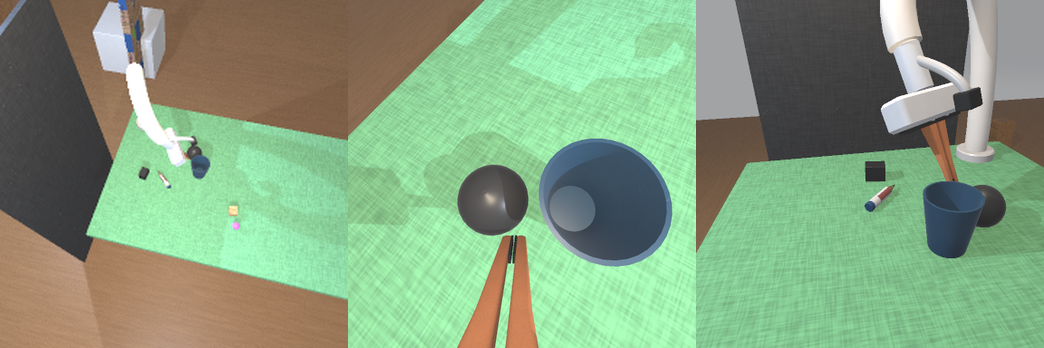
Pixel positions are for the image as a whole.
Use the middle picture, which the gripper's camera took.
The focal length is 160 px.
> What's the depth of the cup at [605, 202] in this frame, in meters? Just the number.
0.155
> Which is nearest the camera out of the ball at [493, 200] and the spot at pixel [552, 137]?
ball at [493, 200]
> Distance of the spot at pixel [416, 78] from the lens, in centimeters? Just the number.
25.6
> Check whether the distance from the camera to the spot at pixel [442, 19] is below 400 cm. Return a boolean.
true
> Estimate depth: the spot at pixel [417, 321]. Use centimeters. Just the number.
15.6
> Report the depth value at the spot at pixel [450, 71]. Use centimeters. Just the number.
25.6
